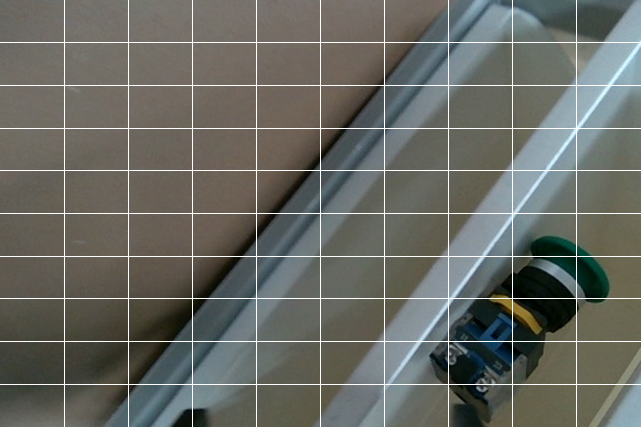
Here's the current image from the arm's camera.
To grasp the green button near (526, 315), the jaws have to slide right.
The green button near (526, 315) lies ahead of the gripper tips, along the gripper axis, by 2.1 cm.
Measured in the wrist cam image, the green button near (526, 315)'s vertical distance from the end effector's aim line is 3.2 cm up.
